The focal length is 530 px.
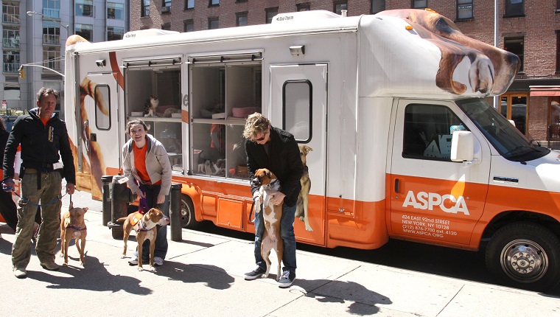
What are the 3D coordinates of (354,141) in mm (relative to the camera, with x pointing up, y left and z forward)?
(203, -866, 6250)

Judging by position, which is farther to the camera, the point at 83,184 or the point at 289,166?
the point at 83,184

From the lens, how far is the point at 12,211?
741 cm

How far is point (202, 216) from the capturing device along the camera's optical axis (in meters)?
7.88

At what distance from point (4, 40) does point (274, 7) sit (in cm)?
4237

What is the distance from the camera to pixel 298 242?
7398 millimetres

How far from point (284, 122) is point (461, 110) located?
7.15 feet

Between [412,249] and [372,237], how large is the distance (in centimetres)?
149

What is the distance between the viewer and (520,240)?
220 inches

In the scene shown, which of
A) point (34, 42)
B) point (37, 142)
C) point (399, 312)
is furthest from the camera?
point (34, 42)

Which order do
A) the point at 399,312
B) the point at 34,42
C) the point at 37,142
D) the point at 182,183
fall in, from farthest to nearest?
1. the point at 34,42
2. the point at 182,183
3. the point at 37,142
4. the point at 399,312

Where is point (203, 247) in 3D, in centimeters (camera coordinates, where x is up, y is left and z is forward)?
(-118, 102, 709)

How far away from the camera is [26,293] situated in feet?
17.3

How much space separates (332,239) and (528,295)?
2221mm

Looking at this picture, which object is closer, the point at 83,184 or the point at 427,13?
the point at 427,13

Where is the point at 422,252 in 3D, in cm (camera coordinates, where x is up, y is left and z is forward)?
(-128, -195, 730)

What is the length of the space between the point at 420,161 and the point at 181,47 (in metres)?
3.88

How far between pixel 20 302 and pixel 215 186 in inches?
124

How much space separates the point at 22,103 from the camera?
62.7 meters

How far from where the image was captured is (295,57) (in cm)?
671

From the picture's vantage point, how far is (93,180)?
9.10 m

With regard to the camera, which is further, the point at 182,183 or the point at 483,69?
the point at 182,183

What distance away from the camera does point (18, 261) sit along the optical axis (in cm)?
583
